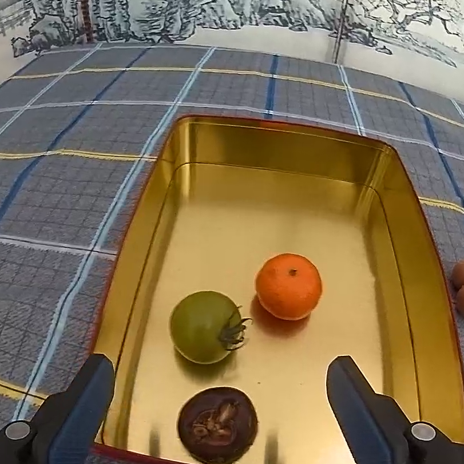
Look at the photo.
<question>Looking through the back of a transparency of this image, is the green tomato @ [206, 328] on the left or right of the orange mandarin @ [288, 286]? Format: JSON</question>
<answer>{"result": "right"}</answer>
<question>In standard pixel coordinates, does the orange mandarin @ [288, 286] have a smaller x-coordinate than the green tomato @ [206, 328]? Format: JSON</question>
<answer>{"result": "no"}</answer>
